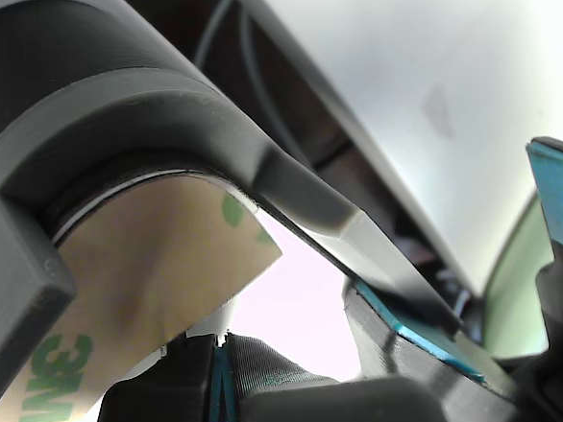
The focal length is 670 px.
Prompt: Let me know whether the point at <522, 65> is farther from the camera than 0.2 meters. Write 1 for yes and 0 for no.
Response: 1

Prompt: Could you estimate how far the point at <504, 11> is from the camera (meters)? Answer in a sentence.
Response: Relative to the camera, the point at <504, 11> sits at a depth of 0.324 meters.

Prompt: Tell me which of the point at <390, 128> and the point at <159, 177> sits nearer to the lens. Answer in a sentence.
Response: Of the point at <390, 128> and the point at <159, 177>, the shallower in depth is the point at <159, 177>.

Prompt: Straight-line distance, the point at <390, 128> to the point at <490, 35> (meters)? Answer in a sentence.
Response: A straight line from the point at <390, 128> to the point at <490, 35> would be 0.082 meters long.

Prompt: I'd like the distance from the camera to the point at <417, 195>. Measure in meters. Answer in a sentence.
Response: From the lens, the point at <417, 195> is about 0.369 meters away.

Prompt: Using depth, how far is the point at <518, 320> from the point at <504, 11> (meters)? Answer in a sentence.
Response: The actual distance between the point at <518, 320> and the point at <504, 11> is close to 0.305 meters.

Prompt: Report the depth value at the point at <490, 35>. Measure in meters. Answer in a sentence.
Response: Relative to the camera, the point at <490, 35> sits at a depth of 0.328 meters.

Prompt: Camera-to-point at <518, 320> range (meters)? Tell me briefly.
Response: The point at <518, 320> is at a depth of 0.534 meters.

